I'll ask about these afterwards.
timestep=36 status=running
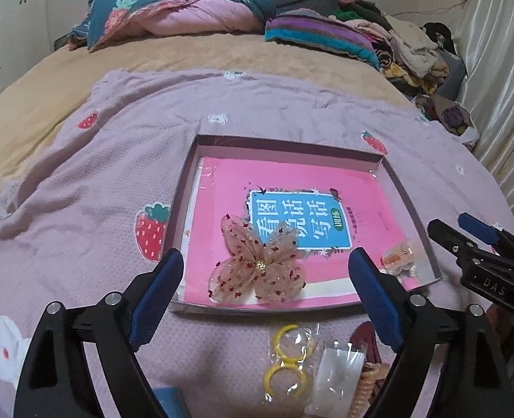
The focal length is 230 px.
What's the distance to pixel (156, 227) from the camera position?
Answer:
~24.6 cm
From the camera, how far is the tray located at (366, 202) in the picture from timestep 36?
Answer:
~31.8 cm
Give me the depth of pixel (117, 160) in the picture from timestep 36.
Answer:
~28.5 cm
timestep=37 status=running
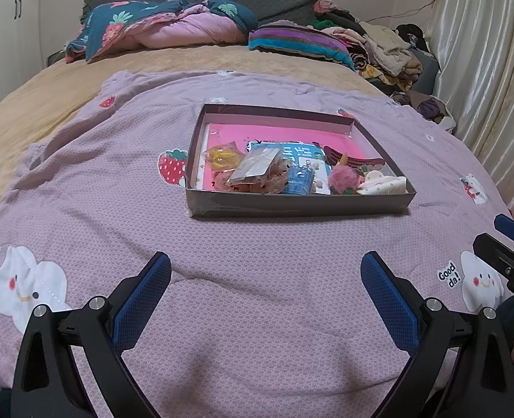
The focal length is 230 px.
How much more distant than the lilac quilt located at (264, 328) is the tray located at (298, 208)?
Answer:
~7.5 cm
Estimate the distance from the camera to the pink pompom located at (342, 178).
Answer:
~27.5 cm
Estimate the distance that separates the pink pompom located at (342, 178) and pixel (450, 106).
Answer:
~189.0 cm
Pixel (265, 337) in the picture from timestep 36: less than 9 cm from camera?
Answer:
No
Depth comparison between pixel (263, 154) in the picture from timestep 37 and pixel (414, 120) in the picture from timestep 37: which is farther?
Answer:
Pixel (414, 120) in the picture from timestep 37
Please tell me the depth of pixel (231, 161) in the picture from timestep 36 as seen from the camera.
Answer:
~33.2 cm
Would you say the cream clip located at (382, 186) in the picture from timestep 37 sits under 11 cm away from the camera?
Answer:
No
